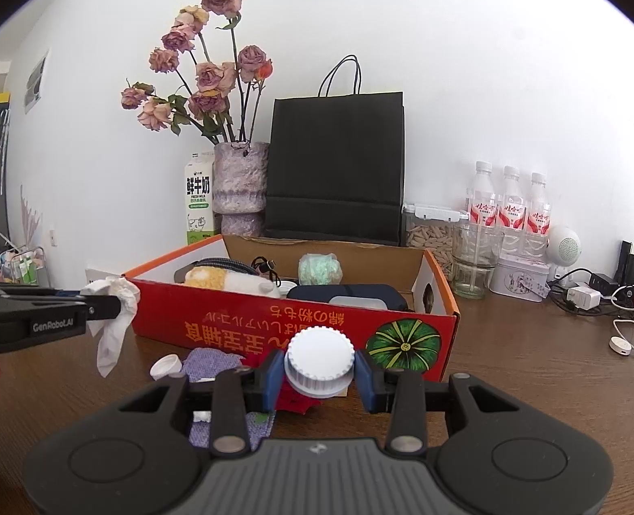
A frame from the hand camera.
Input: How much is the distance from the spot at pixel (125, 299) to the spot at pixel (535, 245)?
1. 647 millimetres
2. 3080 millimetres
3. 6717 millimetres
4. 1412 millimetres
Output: 1
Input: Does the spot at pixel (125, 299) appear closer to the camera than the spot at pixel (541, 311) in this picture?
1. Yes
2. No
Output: 1
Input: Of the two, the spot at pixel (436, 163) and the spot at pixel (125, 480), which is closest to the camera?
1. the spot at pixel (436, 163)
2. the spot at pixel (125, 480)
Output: 2
